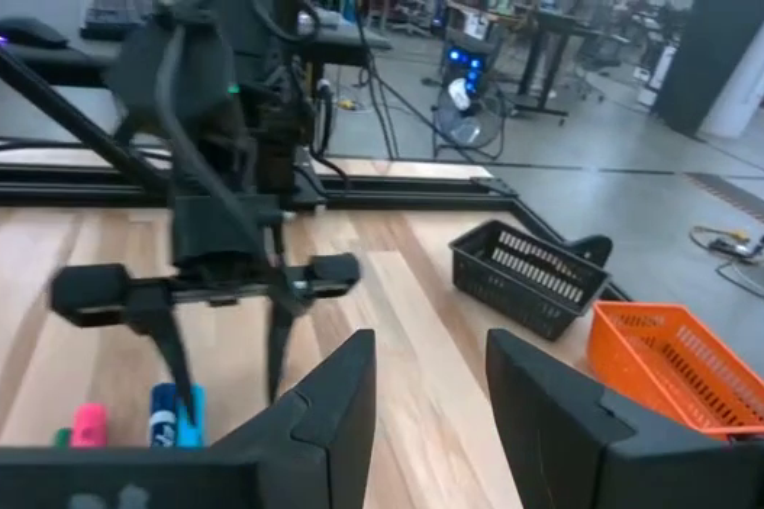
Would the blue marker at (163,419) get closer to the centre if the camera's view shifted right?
No

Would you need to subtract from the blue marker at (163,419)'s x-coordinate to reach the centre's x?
No

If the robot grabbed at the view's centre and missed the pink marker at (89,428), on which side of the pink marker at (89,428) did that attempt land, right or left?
Right

